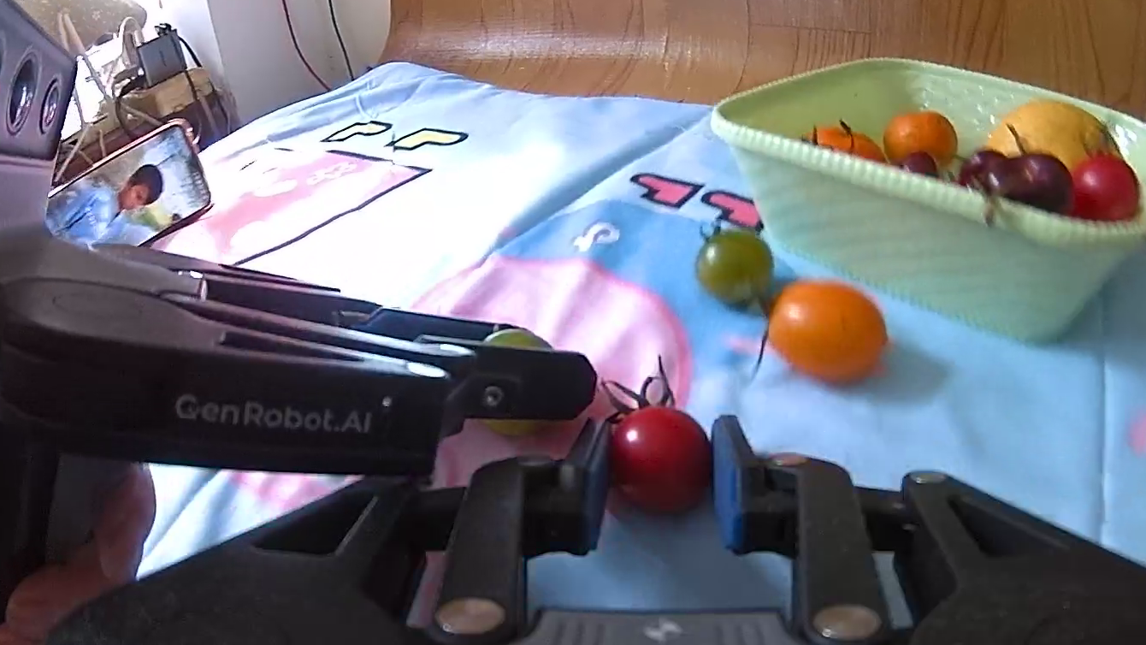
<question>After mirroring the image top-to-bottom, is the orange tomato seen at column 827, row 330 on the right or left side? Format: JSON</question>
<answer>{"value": "right"}</answer>
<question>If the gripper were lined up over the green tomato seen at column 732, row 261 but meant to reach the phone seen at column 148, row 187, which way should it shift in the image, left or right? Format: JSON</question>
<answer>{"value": "left"}</answer>
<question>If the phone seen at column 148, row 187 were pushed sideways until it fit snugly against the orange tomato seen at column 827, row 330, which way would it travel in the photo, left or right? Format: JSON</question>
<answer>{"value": "right"}</answer>
